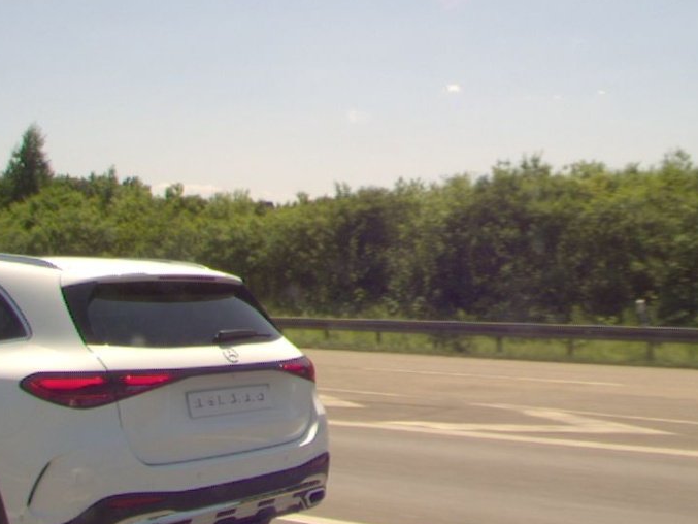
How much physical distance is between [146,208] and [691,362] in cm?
3740

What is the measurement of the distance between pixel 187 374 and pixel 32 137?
64364 millimetres

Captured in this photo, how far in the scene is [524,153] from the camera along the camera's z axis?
30.3 metres

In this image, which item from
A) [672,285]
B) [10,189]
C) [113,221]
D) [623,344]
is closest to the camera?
[623,344]

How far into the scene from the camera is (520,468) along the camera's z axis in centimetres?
843

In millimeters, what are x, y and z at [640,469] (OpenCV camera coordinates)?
(2454, 1681, 8294)

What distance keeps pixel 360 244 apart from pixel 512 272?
26.2 ft

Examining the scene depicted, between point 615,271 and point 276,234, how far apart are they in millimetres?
13851

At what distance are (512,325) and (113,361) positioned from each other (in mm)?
24615

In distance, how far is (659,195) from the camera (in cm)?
2570

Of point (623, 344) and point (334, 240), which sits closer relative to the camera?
point (623, 344)

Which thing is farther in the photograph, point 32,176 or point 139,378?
point 32,176

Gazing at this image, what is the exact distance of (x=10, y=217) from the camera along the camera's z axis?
188 feet

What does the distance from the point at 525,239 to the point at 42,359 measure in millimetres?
24293

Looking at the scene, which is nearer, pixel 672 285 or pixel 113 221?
pixel 672 285

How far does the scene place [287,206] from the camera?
43.9 metres

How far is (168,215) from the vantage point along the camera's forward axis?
1877 inches

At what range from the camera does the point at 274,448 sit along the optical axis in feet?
12.2

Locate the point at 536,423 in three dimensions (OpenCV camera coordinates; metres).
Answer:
(2.12, 1.74, 11.20)

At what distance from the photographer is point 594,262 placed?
27.2m

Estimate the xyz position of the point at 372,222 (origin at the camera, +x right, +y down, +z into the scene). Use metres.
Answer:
(0.87, -1.31, 34.69)

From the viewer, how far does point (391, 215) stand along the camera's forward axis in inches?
1325

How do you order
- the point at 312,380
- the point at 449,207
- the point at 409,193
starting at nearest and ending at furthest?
the point at 312,380, the point at 449,207, the point at 409,193
